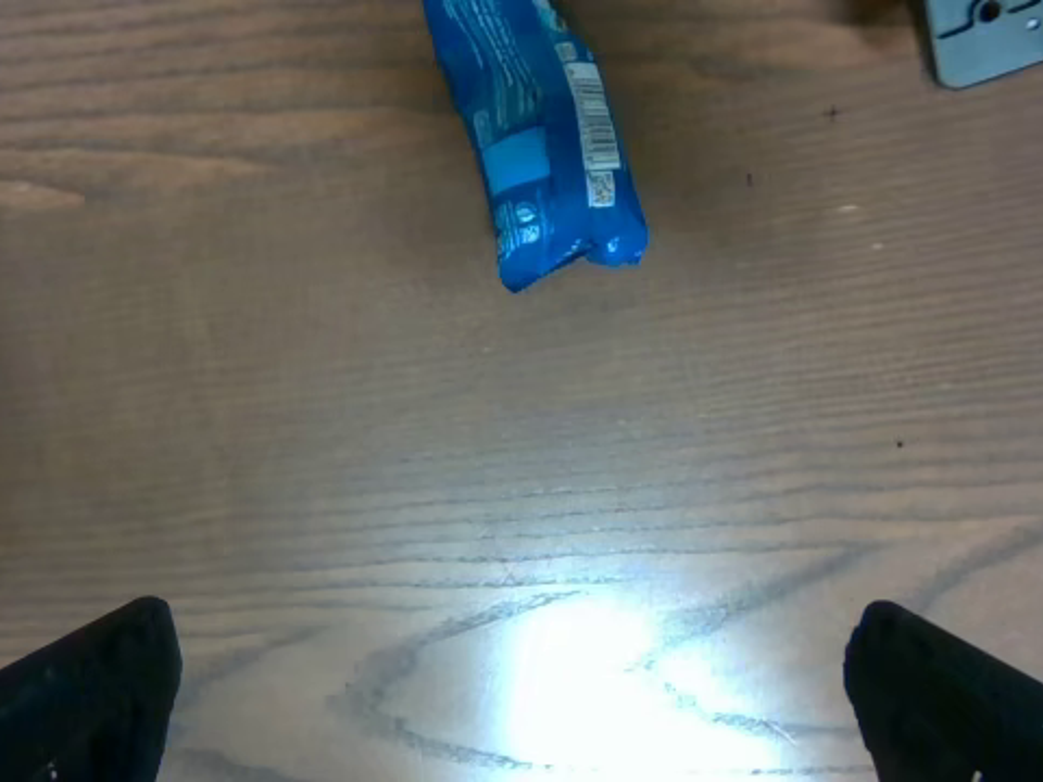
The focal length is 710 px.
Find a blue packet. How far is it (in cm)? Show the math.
Pixel: (518, 66)
Endpoints: (474, 148), (610, 109)
Apparent size = sqrt((610 - 474)^2 + (148 - 109)^2) = 141 px
Physical size ≈ 4.7 cm
Depth = focal length * physical size / apparent size = 710 * 4.7 / 141 = 23.7 cm
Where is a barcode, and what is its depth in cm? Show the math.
Pixel: (585, 85)
Endpoints: (583, 63), (604, 169)
Apparent size = sqrt((604 - 583)^2 + (169 - 63)^2) = 108 px
Physical size ≈ 3.6 cm
Depth = focal length * physical size / apparent size = 710 * 3.6 / 108 = 23.7 cm
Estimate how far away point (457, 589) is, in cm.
28.0
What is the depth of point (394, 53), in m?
0.266
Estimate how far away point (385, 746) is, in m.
0.286
